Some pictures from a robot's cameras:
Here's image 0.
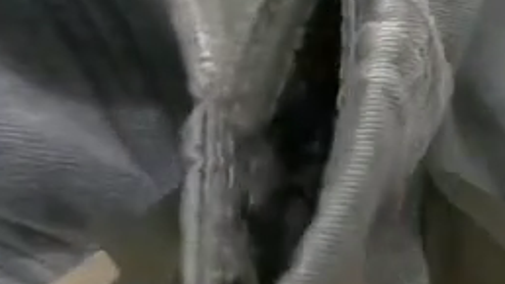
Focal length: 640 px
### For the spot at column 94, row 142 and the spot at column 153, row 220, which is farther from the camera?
spot at column 94, row 142

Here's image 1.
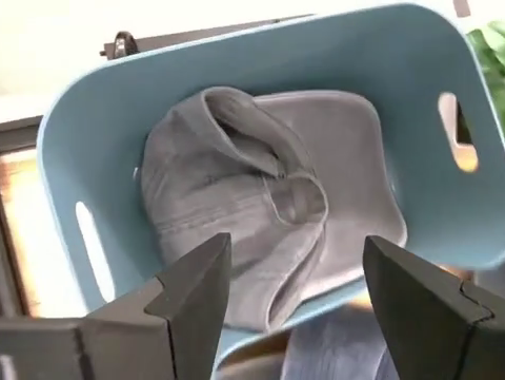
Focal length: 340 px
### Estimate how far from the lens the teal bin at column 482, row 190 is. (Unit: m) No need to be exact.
0.24

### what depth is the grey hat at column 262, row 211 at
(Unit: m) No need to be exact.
0.28

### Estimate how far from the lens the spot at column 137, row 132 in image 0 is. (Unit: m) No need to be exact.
0.12

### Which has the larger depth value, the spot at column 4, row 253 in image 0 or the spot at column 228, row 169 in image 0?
spot at column 4, row 253 in image 0

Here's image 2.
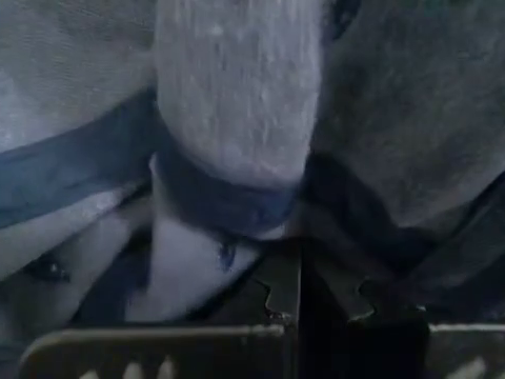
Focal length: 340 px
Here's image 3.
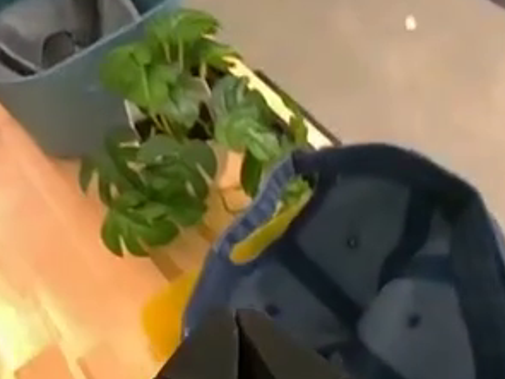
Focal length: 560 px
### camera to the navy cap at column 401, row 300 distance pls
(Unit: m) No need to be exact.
0.32

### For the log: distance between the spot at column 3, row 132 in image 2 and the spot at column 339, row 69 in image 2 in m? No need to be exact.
0.09

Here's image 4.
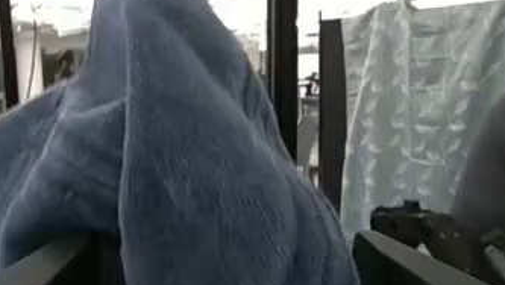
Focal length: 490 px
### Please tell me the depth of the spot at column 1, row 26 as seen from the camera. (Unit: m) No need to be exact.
1.49

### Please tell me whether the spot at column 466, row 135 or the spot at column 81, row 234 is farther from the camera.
spot at column 466, row 135

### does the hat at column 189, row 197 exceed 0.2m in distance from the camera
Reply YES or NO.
NO

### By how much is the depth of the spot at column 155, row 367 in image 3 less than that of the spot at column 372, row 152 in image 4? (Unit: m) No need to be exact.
2.43

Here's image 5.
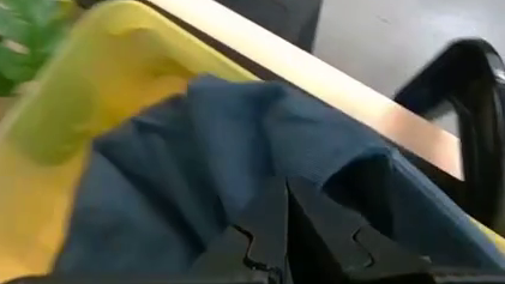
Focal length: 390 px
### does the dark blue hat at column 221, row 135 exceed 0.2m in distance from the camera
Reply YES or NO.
NO

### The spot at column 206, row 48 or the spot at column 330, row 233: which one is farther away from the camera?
spot at column 206, row 48

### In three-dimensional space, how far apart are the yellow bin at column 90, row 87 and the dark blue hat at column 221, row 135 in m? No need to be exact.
0.08

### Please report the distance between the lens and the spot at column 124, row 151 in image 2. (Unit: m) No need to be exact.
0.10

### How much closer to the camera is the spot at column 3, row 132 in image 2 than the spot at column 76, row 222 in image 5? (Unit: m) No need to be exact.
0.09

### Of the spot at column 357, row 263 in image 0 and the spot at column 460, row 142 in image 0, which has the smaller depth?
spot at column 357, row 263 in image 0

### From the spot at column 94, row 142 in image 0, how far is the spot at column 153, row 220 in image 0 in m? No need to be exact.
0.04

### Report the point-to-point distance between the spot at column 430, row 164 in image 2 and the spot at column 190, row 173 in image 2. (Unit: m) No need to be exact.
0.06

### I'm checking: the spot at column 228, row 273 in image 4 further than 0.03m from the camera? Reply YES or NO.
YES

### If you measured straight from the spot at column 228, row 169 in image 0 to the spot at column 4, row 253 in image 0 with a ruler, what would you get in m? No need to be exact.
0.05

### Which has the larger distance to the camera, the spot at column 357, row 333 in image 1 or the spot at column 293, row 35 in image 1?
spot at column 357, row 333 in image 1

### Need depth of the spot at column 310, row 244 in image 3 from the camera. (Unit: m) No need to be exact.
0.38

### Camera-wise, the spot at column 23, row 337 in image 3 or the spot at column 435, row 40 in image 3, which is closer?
spot at column 23, row 337 in image 3

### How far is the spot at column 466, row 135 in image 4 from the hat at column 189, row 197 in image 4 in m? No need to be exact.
2.54

